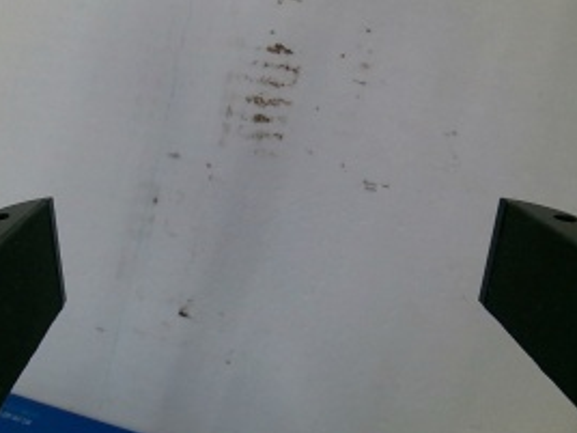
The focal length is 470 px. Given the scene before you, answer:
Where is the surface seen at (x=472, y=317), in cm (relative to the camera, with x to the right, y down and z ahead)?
(11.3, 6.3, 30.7)

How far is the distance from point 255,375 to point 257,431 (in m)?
0.04

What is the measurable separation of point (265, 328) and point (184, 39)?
0.634ft

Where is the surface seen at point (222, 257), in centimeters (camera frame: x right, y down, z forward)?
(-4.3, 2.6, 29.9)

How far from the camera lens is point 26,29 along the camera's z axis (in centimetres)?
28.9

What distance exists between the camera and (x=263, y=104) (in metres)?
0.30

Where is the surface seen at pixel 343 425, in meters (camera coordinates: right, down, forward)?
(0.034, 0.133, 0.307)

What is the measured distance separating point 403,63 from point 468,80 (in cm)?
4.1

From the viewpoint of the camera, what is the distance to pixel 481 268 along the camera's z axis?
1.004ft

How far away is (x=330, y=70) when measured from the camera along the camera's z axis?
297 mm

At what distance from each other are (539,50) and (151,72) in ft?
0.79

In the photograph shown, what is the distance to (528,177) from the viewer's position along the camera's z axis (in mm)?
305

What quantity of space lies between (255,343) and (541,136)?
8.61 inches

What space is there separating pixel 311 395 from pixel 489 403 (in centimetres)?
11.0

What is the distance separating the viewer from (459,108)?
30.2cm

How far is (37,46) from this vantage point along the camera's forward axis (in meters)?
0.29

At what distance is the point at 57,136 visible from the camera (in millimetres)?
292

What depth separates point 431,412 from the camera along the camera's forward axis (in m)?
0.31
